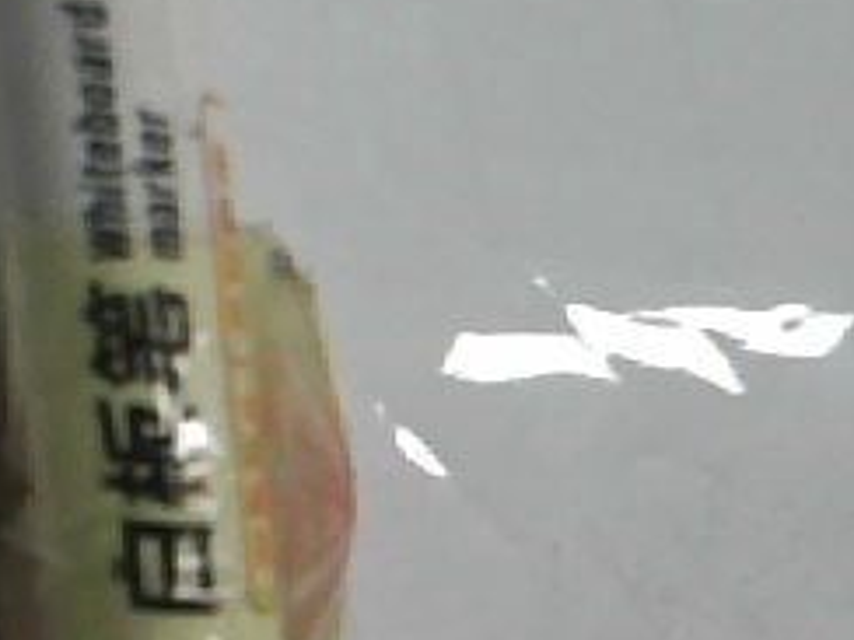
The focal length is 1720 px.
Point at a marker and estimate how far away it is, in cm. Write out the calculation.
Location: (138, 529)
Edge pixels: (9, 450), (267, 430)
Apparent size = √((267 - 9)² + (450 - 430)²) = 259 px
Real size ≈ 1.7 cm
Depth = focal length × real size / apparent size = 1720 × 1.7 / 259 = 11.3 cm
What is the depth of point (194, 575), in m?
0.111
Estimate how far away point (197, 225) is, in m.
0.110
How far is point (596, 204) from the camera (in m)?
0.152
